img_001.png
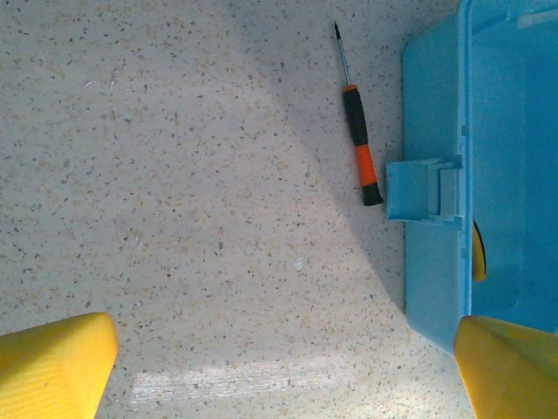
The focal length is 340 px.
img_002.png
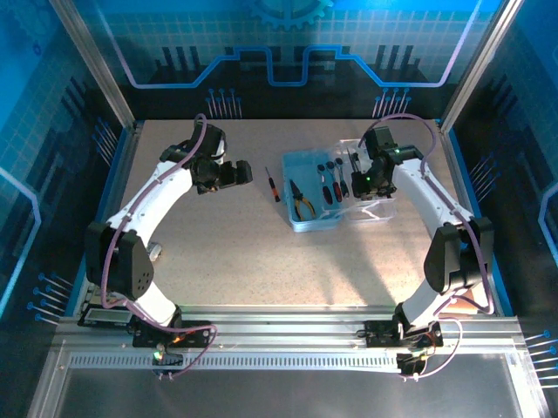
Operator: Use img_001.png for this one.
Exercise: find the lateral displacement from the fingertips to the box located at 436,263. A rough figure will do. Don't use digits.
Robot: Eleven centimetres to the right
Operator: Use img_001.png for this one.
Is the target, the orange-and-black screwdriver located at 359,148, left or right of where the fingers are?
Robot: Right
